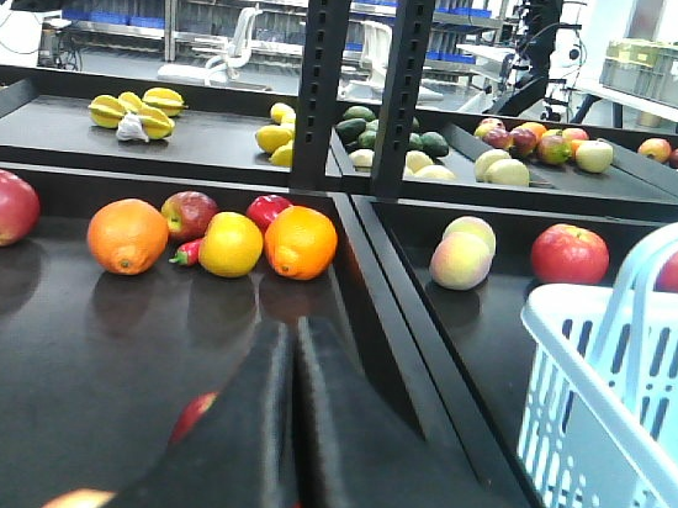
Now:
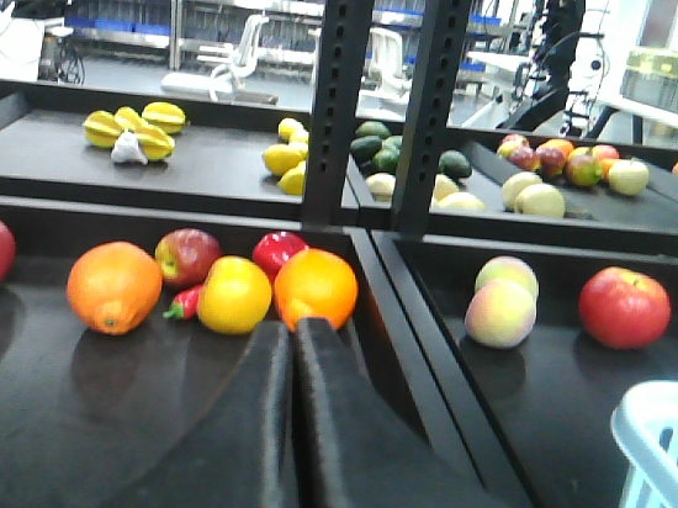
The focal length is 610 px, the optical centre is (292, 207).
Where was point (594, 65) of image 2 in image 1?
[572, 55]
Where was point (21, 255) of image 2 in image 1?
[42, 214]
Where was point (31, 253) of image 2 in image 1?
[50, 213]
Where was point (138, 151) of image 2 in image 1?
[141, 130]
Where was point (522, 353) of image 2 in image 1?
[478, 293]
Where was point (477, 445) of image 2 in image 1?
[426, 345]
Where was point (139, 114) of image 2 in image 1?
[140, 98]
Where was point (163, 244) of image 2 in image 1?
[168, 203]
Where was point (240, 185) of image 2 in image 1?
[236, 159]
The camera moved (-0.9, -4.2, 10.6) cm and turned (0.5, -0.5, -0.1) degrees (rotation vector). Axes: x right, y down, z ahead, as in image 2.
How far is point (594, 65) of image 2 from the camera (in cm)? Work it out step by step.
In image 1: (572, 55)
Lens distortion: small
Without the rotation = (572, 55) rotated by (-0.5, 0.5, 0.1) degrees = (578, 61)
Disparity in x = 578 - 594 = -16 px
Pixels from centre = 578 - 292 = 286 px
Depth = (focal length * move right - pixels from centre * move ahead) / disparity = (610 * (-0.9) - 286 * 10.6) / (-16) = (-549 - 3031.6) / (-16) = -3580.6 / (-16) = 223.8 cm
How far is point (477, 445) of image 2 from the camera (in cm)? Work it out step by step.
In image 1: (426, 345)
Lens distortion: small
Without the rotation = (426, 345) rotated by (-0.5, 0.5, 0.1) degrees = (432, 351)
Disparity in y = 351 - 445 = -94 px
Pixels from centre = 351 - 207 = 144 px
Depth = (focal length * move down - pixels from centre * move ahead) / disparity = (610 * (-4.2) - 144 * 10.6) / (-94) = (-2562 - 1526.4) / (-94) = -4088.4 / (-94) = 43.5 cm
